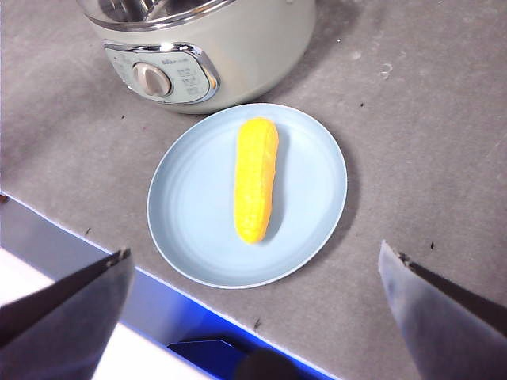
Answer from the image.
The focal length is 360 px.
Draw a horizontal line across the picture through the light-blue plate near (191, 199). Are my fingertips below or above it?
below
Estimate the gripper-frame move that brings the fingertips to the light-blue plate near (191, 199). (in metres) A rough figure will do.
left by 0.07m, down by 0.08m and forward by 0.24m
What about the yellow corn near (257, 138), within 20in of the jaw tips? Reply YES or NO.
YES
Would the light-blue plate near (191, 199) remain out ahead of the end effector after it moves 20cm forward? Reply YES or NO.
YES
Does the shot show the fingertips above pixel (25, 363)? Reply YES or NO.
YES
